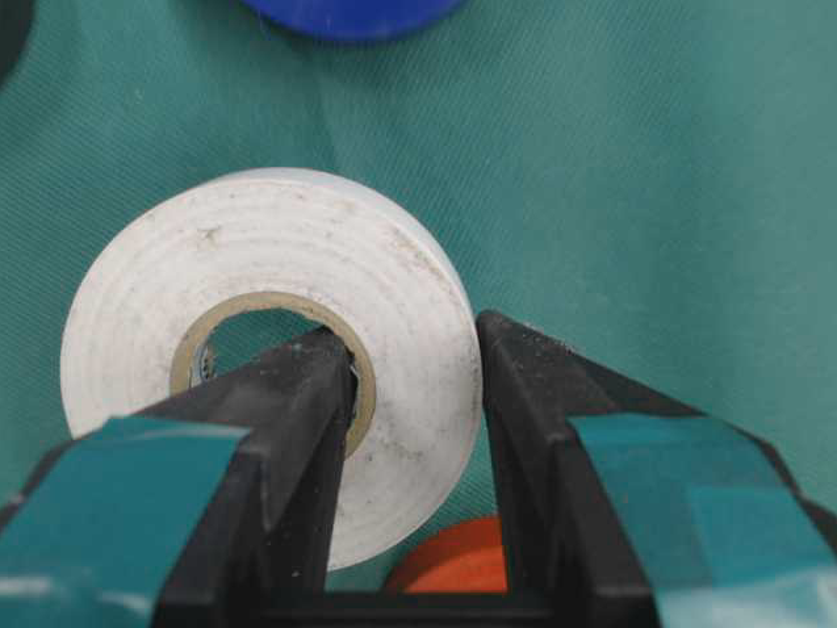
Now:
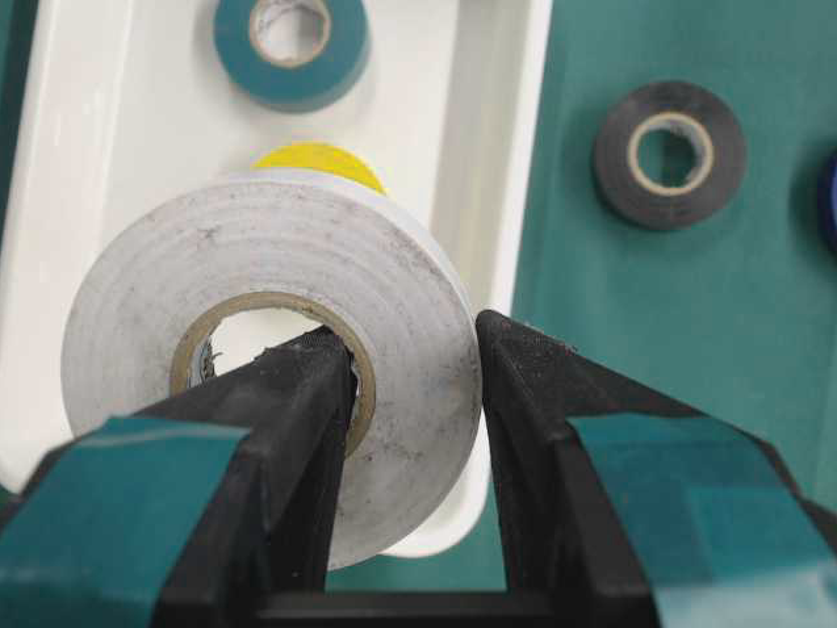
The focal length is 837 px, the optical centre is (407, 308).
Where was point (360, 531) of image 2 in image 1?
moved
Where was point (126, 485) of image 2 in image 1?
on the gripper
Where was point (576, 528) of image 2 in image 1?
on the gripper
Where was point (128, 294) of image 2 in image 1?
moved
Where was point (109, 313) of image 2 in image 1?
moved
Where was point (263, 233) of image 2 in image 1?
moved
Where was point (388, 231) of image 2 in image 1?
moved
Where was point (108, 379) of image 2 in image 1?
moved
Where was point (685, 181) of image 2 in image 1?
out of view
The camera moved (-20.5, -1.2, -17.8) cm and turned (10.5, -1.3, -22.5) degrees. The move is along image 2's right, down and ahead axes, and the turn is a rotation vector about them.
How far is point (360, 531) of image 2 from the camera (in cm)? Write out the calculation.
Match in image 1: it moved, so can't triangulate
Depth ≈ 16.0 cm
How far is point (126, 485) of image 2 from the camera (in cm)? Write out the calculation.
Match in image 1: it moves with the camera, so can't triangulate
Depth ≈ 8.5 cm
